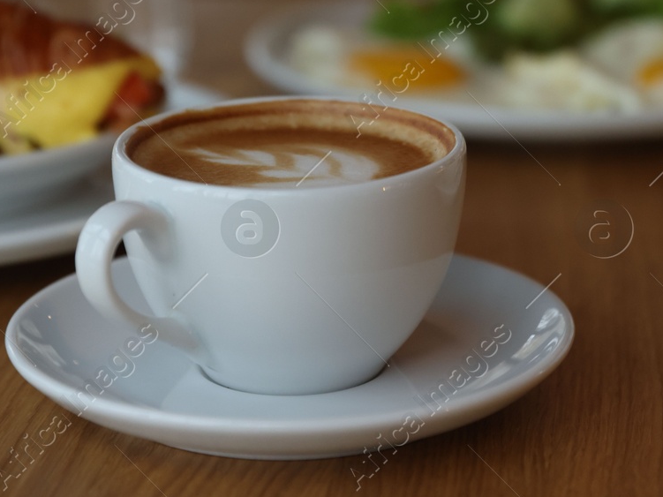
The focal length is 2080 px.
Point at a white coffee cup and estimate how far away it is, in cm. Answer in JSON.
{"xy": [278, 266], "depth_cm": 58.0}
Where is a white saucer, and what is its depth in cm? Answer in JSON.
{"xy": [297, 421], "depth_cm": 56.9}
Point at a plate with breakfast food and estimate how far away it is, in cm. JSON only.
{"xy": [542, 42], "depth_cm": 89.6}
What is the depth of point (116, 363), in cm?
60.7
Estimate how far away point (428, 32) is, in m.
0.90
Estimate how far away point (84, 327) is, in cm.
62.1
